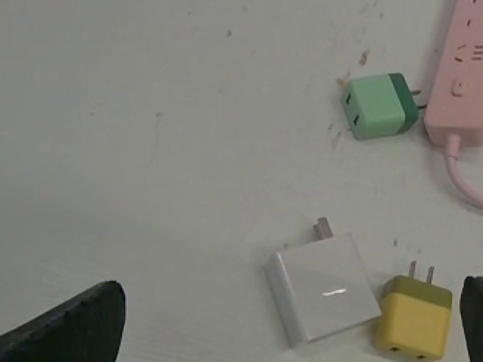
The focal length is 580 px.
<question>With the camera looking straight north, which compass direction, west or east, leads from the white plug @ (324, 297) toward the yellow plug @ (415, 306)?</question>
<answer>East</answer>
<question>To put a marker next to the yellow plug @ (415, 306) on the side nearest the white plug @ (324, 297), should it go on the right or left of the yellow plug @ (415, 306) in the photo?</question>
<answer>Left</answer>
